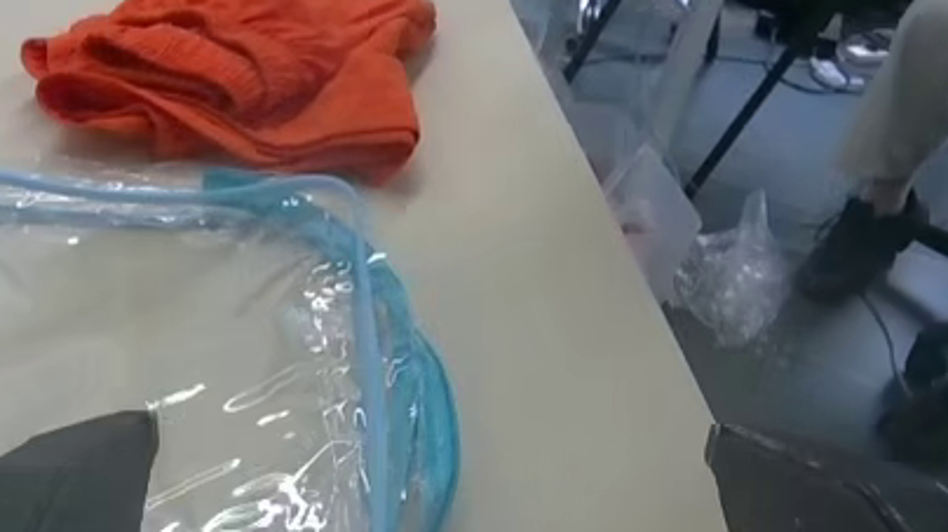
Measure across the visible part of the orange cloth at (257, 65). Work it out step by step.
Real span ~ 17.8 cm
Opposite edges: (54, 37), (407, 86)
Span in pixels = sqrt((407 - 54)**2 + (86 - 37)**2) = 356 px
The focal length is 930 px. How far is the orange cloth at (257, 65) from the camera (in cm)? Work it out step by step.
Depth = focal length * real span / span in pixels = 930 * 17.8 / 356 = 46.5 cm
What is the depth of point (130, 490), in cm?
9.4
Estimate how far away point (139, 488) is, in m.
0.099
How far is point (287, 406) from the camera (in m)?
0.315
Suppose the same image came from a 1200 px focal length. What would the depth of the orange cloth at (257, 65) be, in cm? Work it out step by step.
Depth = focal length * real span / span in pixels = 1200 * 17.8 / 356 = 60.0 cm
